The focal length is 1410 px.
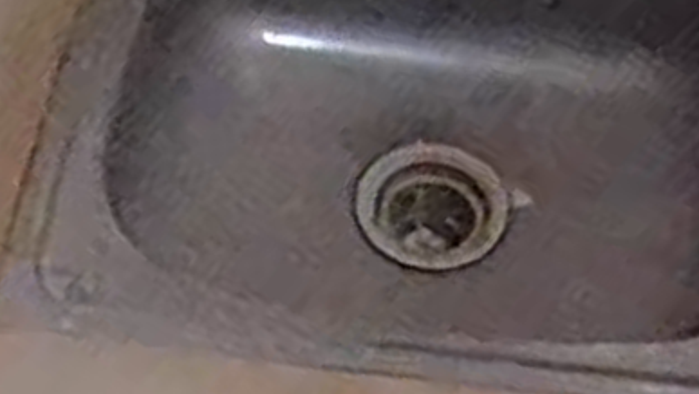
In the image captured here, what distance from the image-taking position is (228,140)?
102.1 cm

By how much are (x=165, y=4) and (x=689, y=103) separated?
1.216 feet

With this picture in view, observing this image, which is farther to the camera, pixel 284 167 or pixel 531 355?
pixel 284 167

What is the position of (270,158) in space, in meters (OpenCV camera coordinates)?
(-0.058, -0.028, 1.026)

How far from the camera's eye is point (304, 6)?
3.300 ft

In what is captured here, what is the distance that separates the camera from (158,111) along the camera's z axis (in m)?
1.010

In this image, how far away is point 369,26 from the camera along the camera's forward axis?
100.5 cm

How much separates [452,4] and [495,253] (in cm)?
17.9

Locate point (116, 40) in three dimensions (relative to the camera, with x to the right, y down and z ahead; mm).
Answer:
(-164, -110, 988)

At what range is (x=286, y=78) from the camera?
1.019 m

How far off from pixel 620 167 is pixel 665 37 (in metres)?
0.095

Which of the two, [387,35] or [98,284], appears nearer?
[98,284]

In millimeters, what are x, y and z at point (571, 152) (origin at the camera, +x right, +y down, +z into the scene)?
(156, -31, 995)

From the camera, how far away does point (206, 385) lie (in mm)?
779

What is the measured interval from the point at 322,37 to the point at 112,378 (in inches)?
13.09

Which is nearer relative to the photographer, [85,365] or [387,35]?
[85,365]

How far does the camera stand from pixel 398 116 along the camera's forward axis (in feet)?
3.321

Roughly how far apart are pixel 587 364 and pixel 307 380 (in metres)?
0.158

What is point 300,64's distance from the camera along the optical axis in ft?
3.337

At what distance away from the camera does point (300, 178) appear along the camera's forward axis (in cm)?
102.8

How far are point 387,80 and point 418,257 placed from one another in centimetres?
13.0
